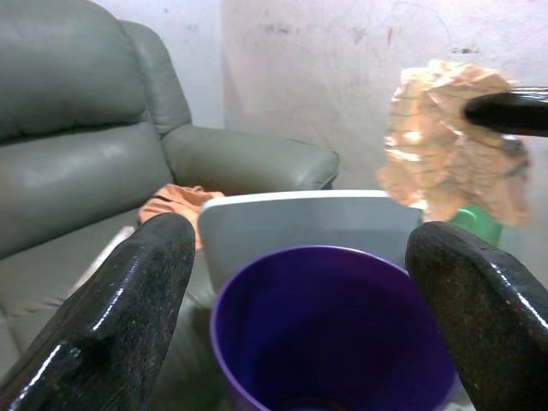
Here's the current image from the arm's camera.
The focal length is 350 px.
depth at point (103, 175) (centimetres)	94.8
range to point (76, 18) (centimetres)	94.3
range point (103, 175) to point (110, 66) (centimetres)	31.2
